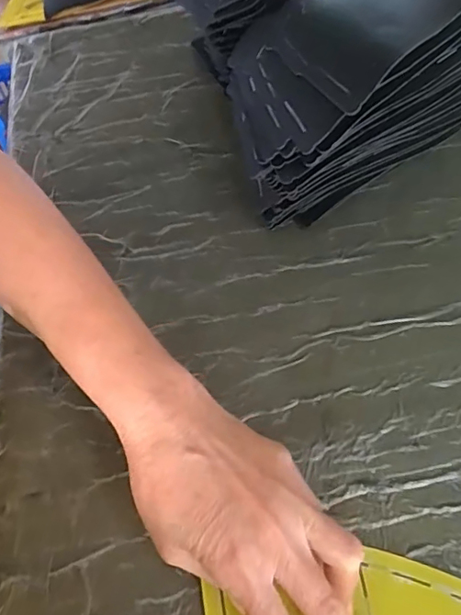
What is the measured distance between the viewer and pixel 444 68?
35.2cm

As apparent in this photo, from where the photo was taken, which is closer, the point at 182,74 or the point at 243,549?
the point at 243,549

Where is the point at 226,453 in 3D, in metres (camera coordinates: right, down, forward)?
(-0.003, 0.072, 0.271)

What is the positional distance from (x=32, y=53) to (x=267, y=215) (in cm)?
35.3

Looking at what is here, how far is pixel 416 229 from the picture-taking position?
16.43 inches

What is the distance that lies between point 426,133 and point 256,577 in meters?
0.34

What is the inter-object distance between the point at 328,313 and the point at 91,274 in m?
0.18

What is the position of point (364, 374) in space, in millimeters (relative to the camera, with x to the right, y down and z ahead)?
(88, 43, 360)

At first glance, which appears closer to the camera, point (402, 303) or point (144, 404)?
point (144, 404)

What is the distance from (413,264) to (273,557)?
0.24 metres

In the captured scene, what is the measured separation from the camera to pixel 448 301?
0.38 meters

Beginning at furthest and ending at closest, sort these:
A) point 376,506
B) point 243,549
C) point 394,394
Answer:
point 394,394 → point 376,506 → point 243,549

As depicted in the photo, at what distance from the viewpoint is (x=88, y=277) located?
28.8 centimetres

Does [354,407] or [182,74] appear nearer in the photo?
[354,407]

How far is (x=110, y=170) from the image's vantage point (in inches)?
18.16

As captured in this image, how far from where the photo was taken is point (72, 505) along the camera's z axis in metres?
0.32

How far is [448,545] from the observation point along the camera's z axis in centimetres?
31.0

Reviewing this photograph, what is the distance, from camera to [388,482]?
327mm

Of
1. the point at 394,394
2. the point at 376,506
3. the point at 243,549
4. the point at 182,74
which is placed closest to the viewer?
the point at 243,549

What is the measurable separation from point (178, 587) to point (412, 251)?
28.0cm

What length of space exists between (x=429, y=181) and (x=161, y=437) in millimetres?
319

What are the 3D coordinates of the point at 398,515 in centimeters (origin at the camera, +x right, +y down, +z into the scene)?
(9.5, 11.7, 31.9)

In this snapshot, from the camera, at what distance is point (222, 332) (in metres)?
0.38
